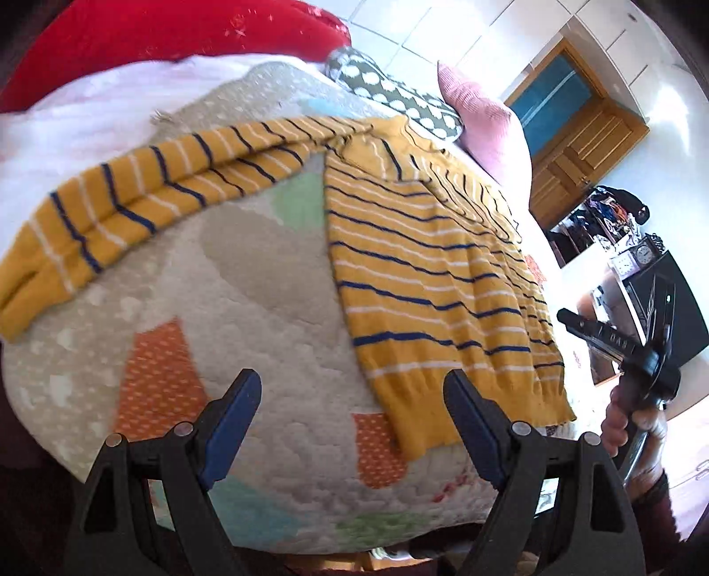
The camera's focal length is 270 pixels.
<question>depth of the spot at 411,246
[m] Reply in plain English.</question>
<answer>The distance between the lens and the spot at 411,246 is 0.252 m.</answer>
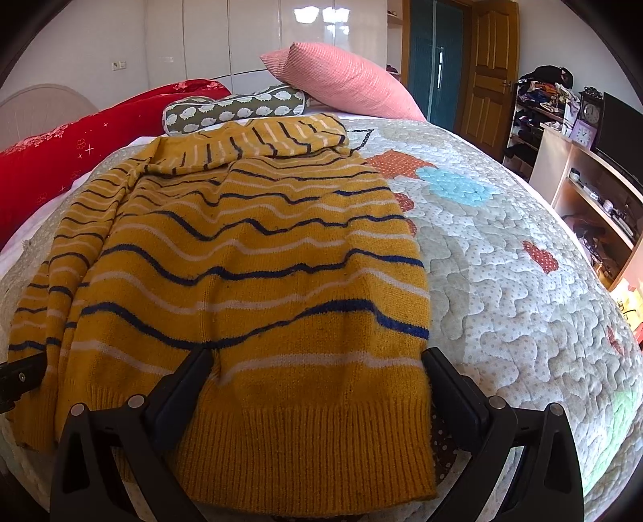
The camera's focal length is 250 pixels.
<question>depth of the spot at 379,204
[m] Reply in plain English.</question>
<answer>The distance between the lens and the spot at 379,204 is 0.171 m.</answer>
